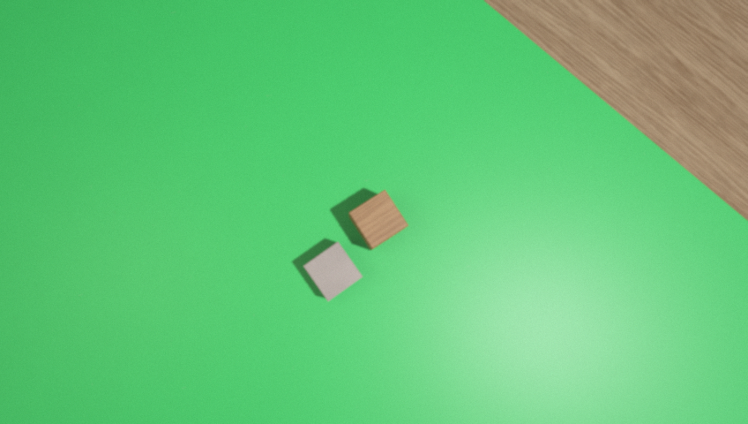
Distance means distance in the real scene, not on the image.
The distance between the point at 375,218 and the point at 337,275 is 7.4 centimeters.
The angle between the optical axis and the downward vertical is 7°.
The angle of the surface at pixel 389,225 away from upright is 90°.
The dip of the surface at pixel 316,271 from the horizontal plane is 0°.
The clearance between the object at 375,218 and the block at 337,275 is 2.5 centimeters.
